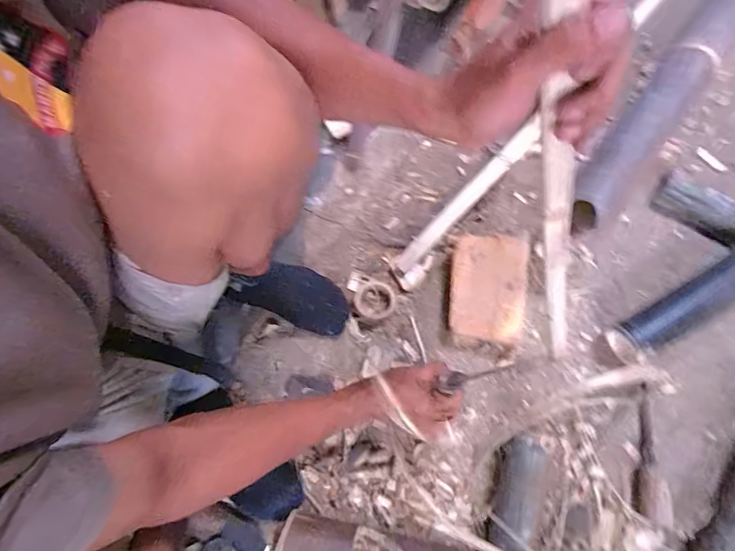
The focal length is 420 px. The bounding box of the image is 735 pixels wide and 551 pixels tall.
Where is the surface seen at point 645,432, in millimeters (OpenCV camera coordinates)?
(435, 245, 604)

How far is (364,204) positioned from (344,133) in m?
0.126

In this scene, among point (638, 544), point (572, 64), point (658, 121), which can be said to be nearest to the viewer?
point (572, 64)

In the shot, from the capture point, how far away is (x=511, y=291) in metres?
0.631

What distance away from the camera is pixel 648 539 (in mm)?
561

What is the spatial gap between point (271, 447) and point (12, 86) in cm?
33.6

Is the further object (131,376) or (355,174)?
(355,174)

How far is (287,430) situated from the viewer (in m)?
0.434

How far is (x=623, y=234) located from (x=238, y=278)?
2.033 ft

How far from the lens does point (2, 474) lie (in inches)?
8.74

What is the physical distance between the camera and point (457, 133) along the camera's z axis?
299 mm

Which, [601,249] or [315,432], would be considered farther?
[601,249]

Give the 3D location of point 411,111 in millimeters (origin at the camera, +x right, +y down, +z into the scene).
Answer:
(34, -119, 310)

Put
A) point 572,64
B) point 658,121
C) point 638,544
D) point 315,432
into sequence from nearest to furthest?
1. point 572,64
2. point 315,432
3. point 638,544
4. point 658,121

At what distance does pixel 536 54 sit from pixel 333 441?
57.6 cm

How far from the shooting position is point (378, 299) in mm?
709

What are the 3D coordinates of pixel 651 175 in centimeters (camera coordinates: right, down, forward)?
(49.3, -17.2, 69.3)

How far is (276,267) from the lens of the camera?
67.9 centimetres

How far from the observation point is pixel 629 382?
0.596 metres

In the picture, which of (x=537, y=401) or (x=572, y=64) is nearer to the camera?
(x=572, y=64)

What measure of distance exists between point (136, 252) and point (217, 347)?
0.270 meters

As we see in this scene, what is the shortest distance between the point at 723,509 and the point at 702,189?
0.508 meters

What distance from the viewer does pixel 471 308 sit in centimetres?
64.5
